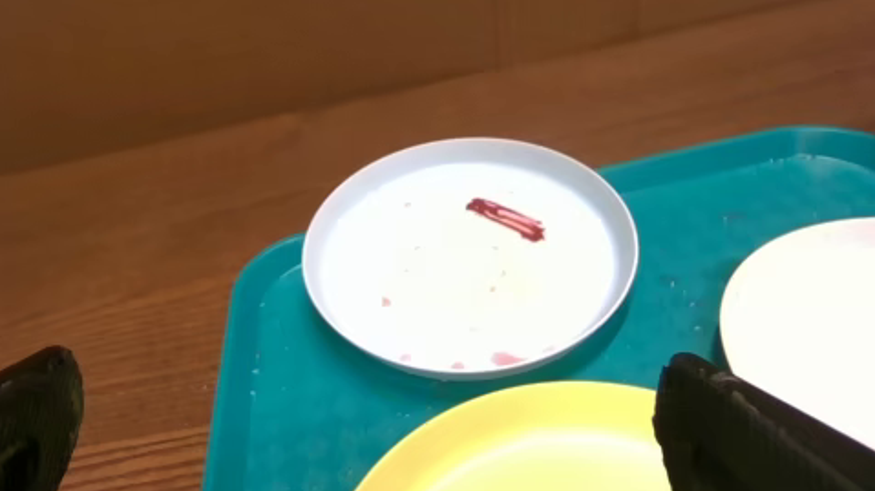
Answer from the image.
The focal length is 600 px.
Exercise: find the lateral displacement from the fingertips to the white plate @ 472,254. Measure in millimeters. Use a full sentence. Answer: In the left-right direction, the white plate @ 472,254 is displaced from the claw by 60 mm to the right.
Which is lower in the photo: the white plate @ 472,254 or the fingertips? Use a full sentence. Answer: In the photo, the fingertips appear lower than the white plate @ 472,254.
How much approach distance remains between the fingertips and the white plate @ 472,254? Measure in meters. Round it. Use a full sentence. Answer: To be level with the white plate @ 472,254, the gripper must still advance 0.22 m.
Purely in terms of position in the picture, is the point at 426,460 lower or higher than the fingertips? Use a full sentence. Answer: The point at 426,460 is lower in the picture.
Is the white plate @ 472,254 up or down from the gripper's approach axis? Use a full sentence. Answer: In the gripper's own frame, pointing straight at the white plate @ 472,254 requires the gripper to move down.
